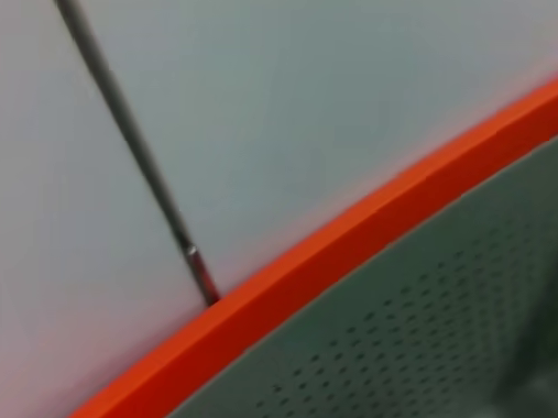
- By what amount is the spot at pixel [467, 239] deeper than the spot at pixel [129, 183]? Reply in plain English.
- 9.0 centimetres.
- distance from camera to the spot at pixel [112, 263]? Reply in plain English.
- Somewhere near 22.0 centimetres.
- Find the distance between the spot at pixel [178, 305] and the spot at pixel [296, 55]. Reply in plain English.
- It comes to 9.8 centimetres.
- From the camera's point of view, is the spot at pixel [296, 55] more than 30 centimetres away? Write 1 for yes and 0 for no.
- 0
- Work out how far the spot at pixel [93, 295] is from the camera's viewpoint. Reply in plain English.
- Somewhere near 22.2 centimetres.
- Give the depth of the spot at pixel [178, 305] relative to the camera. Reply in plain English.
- It's about 24.2 centimetres away.
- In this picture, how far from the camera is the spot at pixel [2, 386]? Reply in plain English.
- About 21.9 centimetres.
